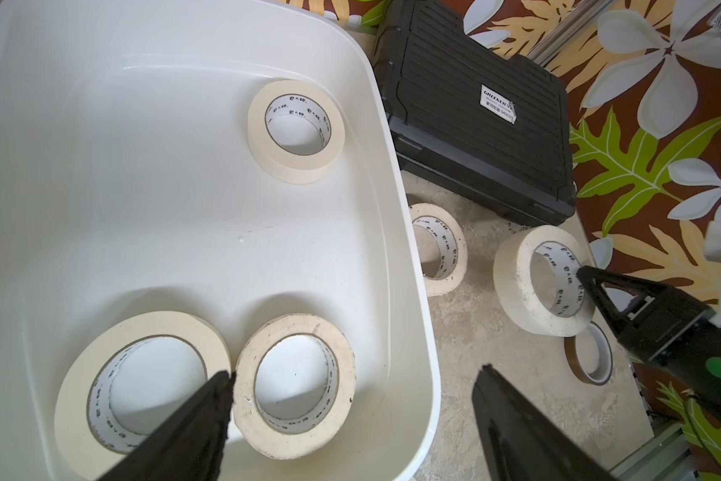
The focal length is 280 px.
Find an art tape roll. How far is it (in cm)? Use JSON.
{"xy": [297, 133], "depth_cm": 38.0}
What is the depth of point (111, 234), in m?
0.275
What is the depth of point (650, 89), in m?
0.511
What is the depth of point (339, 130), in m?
0.361
